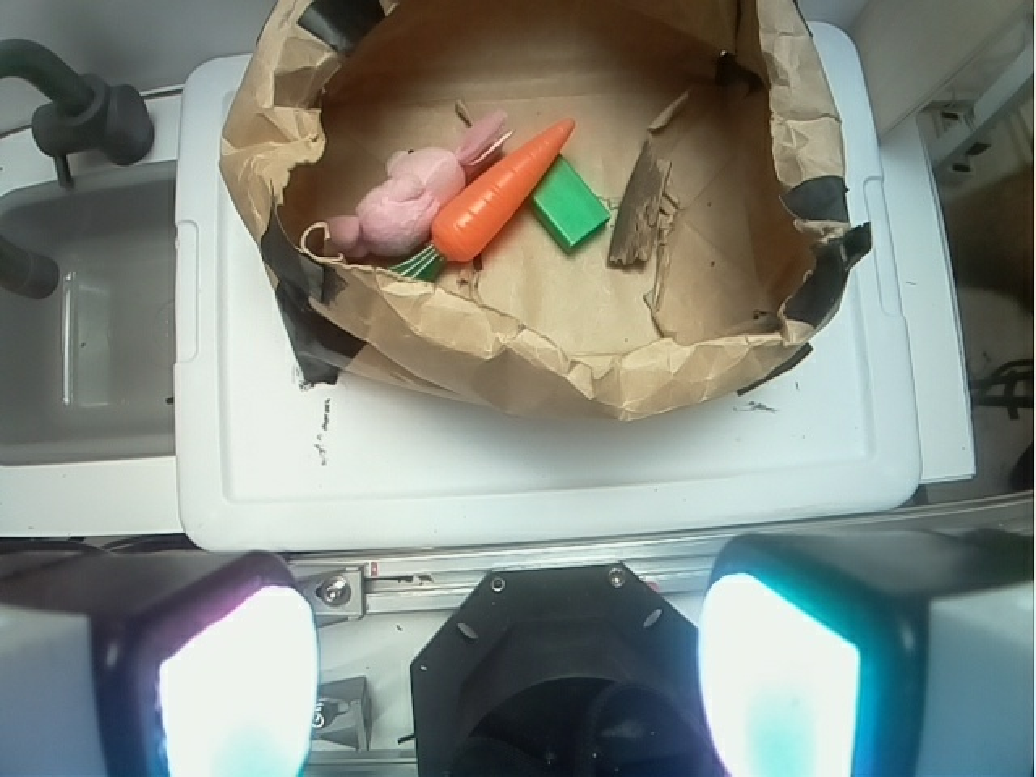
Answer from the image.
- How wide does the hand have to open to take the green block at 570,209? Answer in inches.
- It measures about 1.6 inches.
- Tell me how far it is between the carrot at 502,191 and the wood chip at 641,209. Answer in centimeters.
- My estimate is 7.5 centimeters.
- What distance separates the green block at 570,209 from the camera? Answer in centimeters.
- Its depth is about 28.7 centimeters.
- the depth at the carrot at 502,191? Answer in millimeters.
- It's about 275 millimeters away.
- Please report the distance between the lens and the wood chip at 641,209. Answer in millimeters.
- 283 millimeters from the camera.
